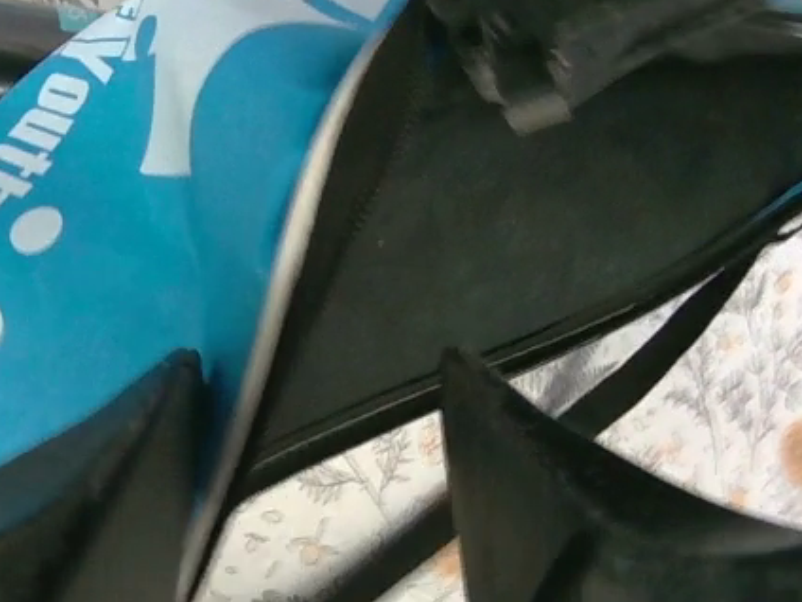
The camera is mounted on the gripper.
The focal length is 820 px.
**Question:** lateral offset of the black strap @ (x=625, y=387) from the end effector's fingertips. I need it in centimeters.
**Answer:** Probably 16.2 centimeters right.

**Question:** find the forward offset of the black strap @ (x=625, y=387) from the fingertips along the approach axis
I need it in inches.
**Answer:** 5.8 inches or so.

